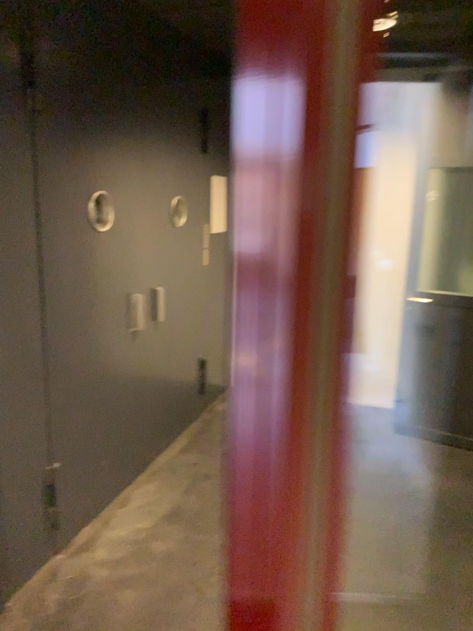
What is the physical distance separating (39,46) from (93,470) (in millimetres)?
1975

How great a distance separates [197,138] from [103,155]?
3.91 ft

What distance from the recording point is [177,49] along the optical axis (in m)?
3.27

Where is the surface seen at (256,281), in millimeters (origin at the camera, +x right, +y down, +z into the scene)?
(11, -15, 290)

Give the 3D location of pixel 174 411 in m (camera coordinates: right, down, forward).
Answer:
(-0.42, 0.72, 3.70)

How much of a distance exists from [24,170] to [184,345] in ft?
6.37

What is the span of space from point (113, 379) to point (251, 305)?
8.81 feet

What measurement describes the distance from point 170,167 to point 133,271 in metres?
0.77

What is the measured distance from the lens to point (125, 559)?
2410mm

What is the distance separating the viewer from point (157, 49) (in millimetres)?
2979

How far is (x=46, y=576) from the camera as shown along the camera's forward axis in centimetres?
228

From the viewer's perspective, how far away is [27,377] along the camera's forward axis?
219 cm

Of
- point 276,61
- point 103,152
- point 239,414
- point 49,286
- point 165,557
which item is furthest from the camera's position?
point 103,152

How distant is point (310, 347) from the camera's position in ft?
1.01

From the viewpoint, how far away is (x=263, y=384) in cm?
31

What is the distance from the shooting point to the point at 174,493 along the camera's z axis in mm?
2979

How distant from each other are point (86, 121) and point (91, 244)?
0.56 meters

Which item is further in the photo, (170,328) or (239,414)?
(170,328)

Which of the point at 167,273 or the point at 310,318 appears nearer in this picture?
the point at 310,318

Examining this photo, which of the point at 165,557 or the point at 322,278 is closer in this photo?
the point at 322,278

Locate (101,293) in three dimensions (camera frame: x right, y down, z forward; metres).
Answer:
(-0.68, -0.08, 2.67)

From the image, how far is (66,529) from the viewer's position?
2.53 metres

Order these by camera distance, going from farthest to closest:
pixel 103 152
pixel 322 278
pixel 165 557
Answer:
pixel 103 152
pixel 165 557
pixel 322 278
